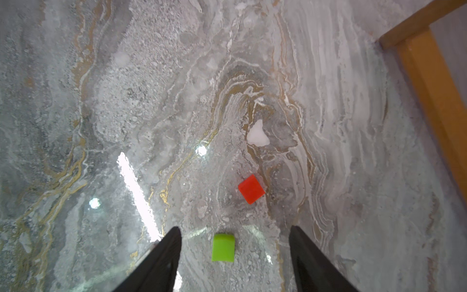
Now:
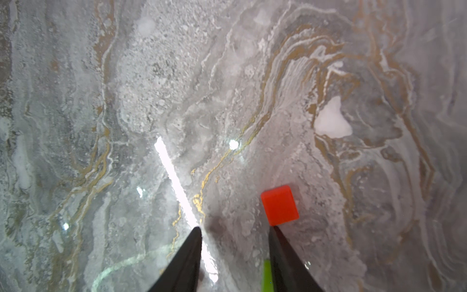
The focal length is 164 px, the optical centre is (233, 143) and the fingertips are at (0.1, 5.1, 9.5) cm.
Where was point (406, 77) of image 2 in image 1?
[298, 109]
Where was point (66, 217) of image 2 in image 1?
[36, 218]
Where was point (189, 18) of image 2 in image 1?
[158, 57]
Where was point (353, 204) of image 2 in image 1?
[271, 189]
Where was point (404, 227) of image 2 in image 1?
[300, 201]
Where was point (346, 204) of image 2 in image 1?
[267, 189]
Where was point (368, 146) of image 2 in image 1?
[279, 151]
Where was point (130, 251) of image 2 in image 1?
[103, 242]
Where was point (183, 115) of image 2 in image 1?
[152, 129]
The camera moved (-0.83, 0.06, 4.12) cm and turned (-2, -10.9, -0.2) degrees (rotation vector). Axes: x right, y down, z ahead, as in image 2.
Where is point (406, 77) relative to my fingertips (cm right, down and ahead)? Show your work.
In image 1: (298, 109)
Lens distortion: small
Without the rotation = (298, 109) rotated by (2, 10.9, 0.2) degrees = (338, 99)
Parallax in x = 338 − 406 = -68 px
Pixels from centre = 338 − 233 = 105 px
Depth = (focal length × move right − pixels from centre × move ahead) ÷ parallax = (164 × (-0.83) − 105 × 4.12) ÷ (-68) = (-136.12 − 432.6) ÷ (-68) = -568.72 ÷ (-68) = 8.4 cm
Right of the camera ≈ 8.8 cm
Down from the camera ≈ -3.2 cm
From the fingertips = (right, down, depth) − fingertips = (8.8, -3.2, 8.4) − (0.1, 5.1, 9.5) = (8.7, -8.3, -1.1) cm
If I closed now, would that point be between the fingertips? no
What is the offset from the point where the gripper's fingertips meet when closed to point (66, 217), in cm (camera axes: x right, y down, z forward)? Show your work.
In image 1: (36, 218)
Lens distortion: small
Without the rotation = (36, 218) rotated by (2, 10.9, 0.2) degrees = (100, 199)
Parallax in x = 100 − 66 = 34 px
Pixels from centre = 100 − 233 = -133 px
Depth = (focal length × move right − pixels from centre × move ahead) ÷ parallax = (164 × (-0.83) − (-133) × 4.12) ÷ 34 = (-136.12 − (-547.96)) ÷ 34 = 411.84 ÷ 34 = 12.1 cm
Right of the camera ≈ -12.4 cm
Down from the camera ≈ 5.1 cm
From the fingertips = (right, down, depth) − fingertips = (-12.4, 5.1, 12.1) − (0.1, 5.1, 9.5) = (-12.5, 0.0, 2.6) cm
If I closed now, would that point be between the fingertips? no
